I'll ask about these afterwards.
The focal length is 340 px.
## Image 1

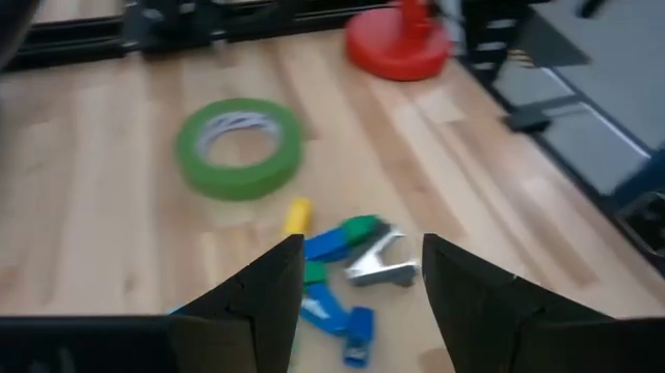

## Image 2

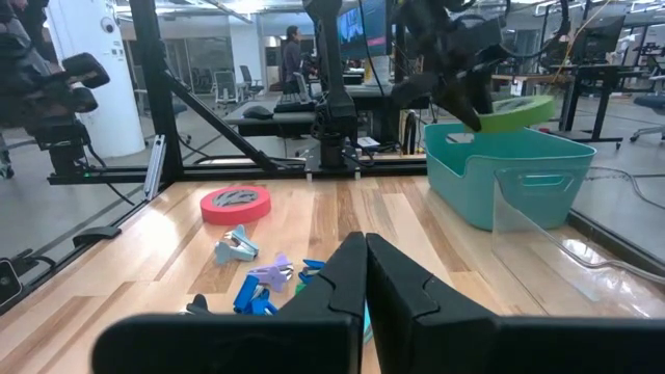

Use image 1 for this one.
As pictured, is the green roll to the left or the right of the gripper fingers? Left.
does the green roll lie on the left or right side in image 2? Right.
